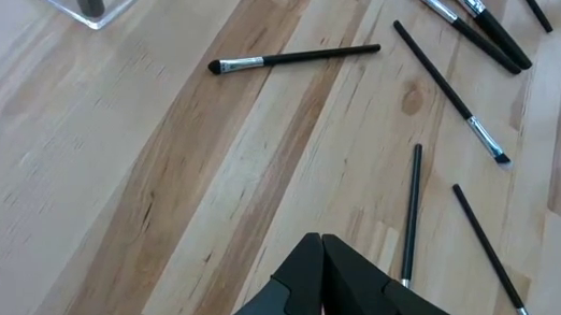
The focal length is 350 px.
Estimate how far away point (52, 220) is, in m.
0.18
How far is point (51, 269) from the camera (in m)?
0.17
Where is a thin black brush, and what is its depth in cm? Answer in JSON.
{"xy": [498, 266], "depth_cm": 26.6}
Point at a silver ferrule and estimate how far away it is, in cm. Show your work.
Location: (490, 144)
Edges: (470, 118), (499, 155)
Span in pixels = √((499 − 470)² + (155 − 118)²) = 47 px
Physical span ≈ 3.9 cm
Distance from the camera = focal length × physical span ÷ span in pixels = 350 × 3.9 ÷ 47 = 29.0 cm
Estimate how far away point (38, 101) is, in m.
0.19
